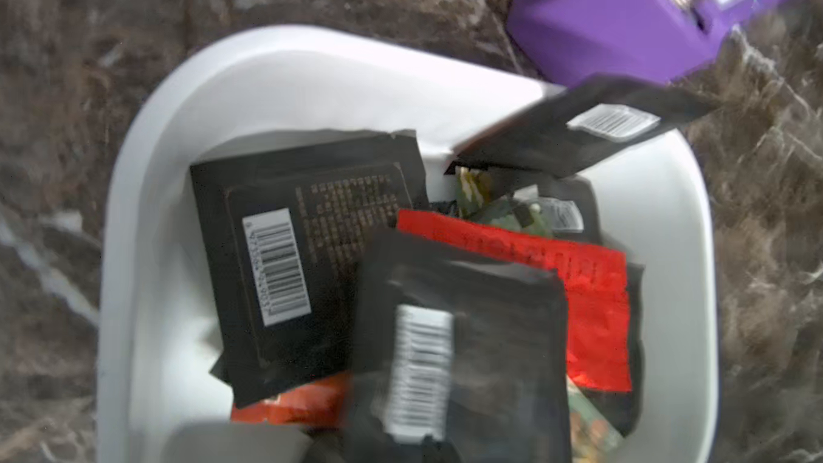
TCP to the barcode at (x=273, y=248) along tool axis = 59 millimetres
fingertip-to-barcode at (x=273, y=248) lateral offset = left by 37 millimetres
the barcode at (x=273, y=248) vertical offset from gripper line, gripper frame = up by 19 millimetres
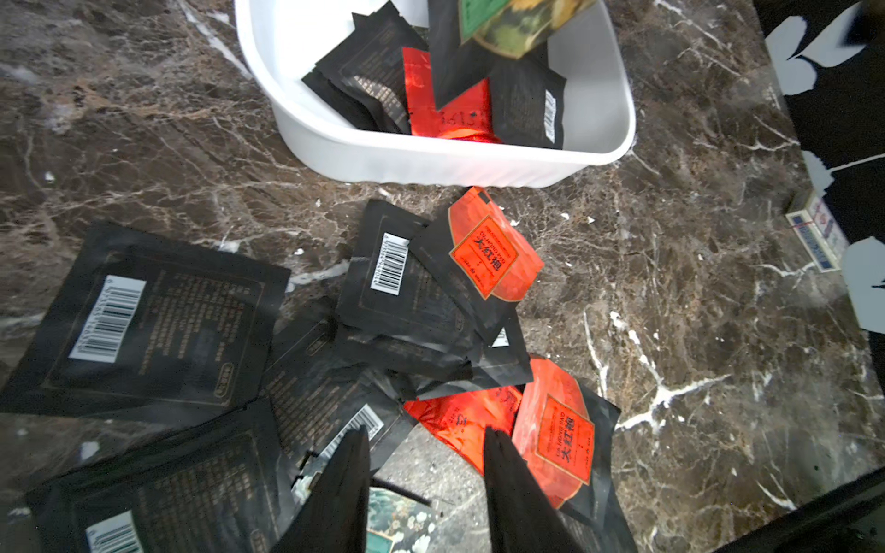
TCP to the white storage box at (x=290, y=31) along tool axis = 179 millimetres
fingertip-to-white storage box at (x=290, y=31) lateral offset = left by 92 millimetres
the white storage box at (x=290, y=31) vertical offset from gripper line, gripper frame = up by 125 millimetres
